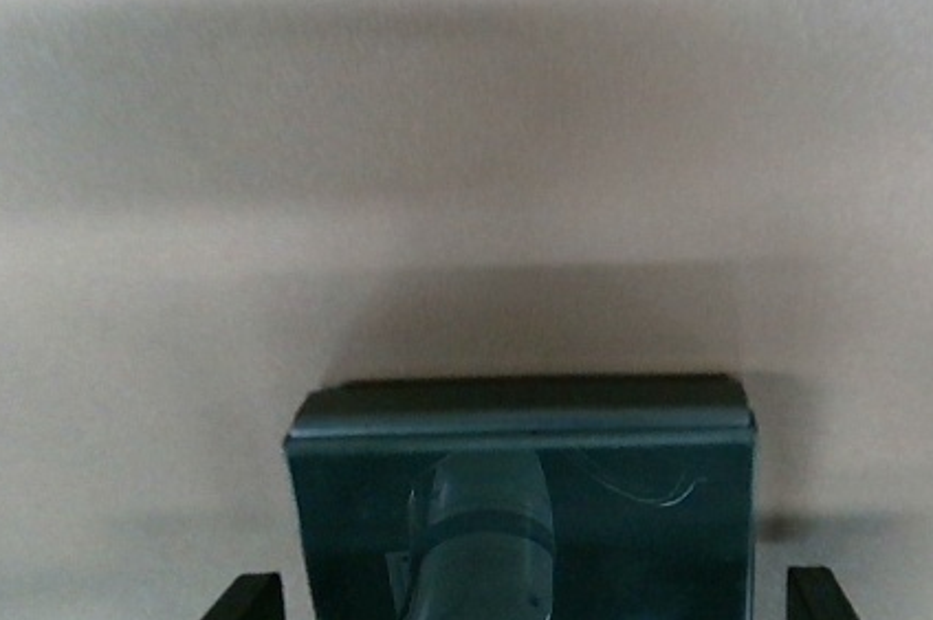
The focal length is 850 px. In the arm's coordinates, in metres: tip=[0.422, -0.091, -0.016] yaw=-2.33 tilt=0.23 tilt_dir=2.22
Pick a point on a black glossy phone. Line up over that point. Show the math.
Black glossy phone: at (522, 603)
Where the gripper would land: (536, 585)
Gap right in the image ≈ 0.001 m
Gap up in the image ≈ 0.020 m, after correcting for the viewing angle (in raw pixels, the point is below the landing spot)
Image right, in the arm's axes = (cos(yaw), sin(yaw)) = (cos(-2.33), sin(-2.33)) = (-0.688, -0.725)
Image up, in the arm's axes = (-sin(yaw), cos(yaw)) = (0.725, -0.688)
Move = gap right * image right + gap up * image up = 0.001 * (-0.688, -0.725) + 0.020 * (0.725, -0.688) = (0.014, -0.014) m
New position = tip + move = (0.422, -0.091) + (0.014, -0.014) = (0.436, -0.105) m
Length of the move = sqrt(0.014^2 + (-0.014)^2) = 0.01980 m
Lined up to begin with (within 0.02 m)? 0.01980 < 0.02, so yes
